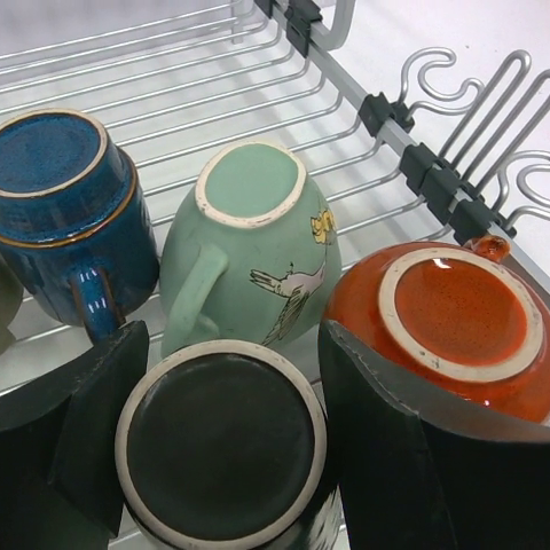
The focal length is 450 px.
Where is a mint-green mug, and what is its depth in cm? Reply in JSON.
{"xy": [250, 269], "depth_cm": 17.1}
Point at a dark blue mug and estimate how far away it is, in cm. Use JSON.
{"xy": [61, 211], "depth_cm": 15.6}
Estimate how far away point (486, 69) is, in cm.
39.9
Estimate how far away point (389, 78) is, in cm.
39.5
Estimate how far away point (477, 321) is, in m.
0.142
